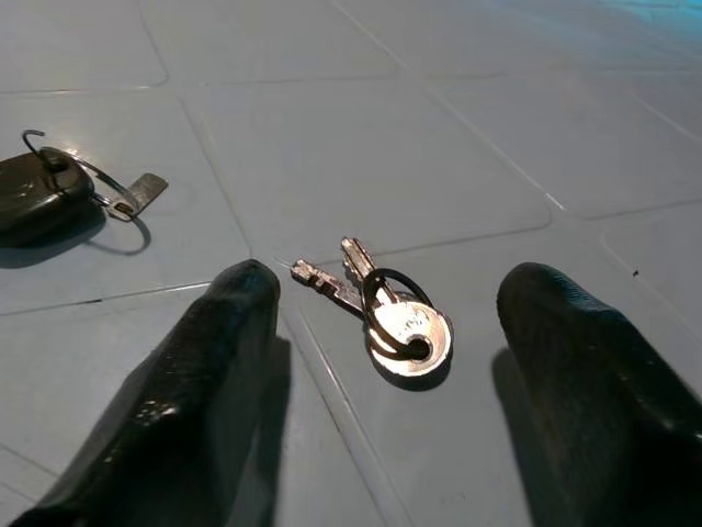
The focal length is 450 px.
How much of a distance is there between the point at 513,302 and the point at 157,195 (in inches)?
4.40

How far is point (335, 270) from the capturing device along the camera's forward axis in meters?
0.132

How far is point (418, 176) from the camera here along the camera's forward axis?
169 mm

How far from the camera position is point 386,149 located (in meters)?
0.177

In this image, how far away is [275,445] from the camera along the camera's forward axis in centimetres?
9.6

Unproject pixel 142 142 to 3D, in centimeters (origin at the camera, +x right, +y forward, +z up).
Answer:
(-7.5, 15.9, 4.3)

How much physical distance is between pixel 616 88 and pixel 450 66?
10.0 cm

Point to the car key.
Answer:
[45,192]

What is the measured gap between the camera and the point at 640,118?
9.10 inches

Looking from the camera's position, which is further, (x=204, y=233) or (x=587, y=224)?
(x=587, y=224)

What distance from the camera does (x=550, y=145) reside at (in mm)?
199

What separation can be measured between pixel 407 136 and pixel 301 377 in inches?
4.67

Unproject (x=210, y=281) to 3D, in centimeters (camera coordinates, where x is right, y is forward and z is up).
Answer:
(-3.9, 12.3, -0.6)

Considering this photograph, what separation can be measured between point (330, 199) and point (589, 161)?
0.122 m

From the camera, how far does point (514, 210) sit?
16.3cm

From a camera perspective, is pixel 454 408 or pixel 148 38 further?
pixel 148 38

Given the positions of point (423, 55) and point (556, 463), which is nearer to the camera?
point (556, 463)

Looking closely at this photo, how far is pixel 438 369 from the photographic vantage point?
0.114m

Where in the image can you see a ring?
(397, 325)
